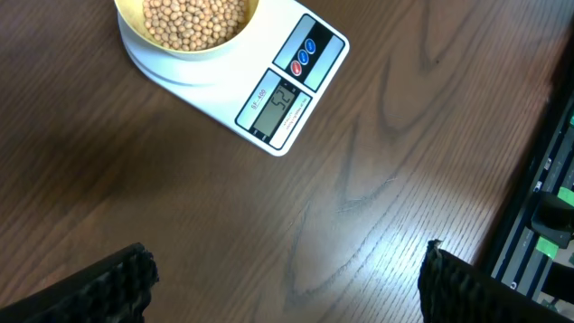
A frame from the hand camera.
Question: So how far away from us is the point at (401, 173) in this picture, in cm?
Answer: It's about 32.8 centimeters away.

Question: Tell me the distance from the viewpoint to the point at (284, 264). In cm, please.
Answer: Close to 30.7 centimeters.

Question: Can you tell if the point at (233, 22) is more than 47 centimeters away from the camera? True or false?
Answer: false

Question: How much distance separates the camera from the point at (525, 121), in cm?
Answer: Maybe 34.9 centimeters.

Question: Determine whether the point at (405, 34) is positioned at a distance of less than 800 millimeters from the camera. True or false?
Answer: true

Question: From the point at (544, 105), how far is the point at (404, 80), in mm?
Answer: I get 182 millimeters.

